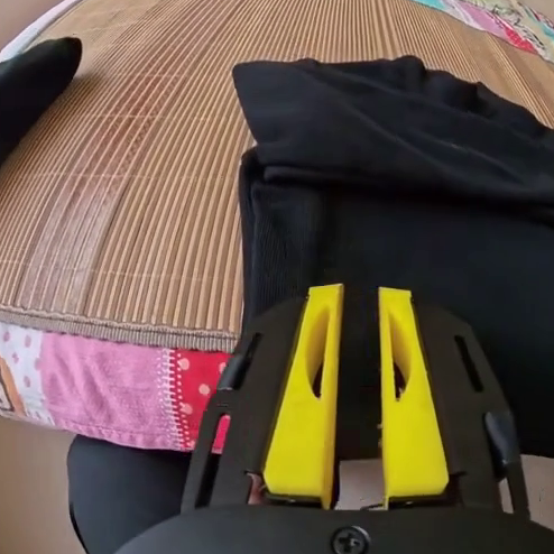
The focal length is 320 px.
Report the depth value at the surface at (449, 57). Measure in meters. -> 0.451 meters
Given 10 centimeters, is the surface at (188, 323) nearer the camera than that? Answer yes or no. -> no
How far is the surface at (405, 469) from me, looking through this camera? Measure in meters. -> 0.058 meters
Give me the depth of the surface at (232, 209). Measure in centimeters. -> 28.2 centimeters
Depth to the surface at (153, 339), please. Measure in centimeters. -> 23.1 centimeters
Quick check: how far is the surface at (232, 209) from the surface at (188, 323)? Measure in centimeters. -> 10.7 centimeters
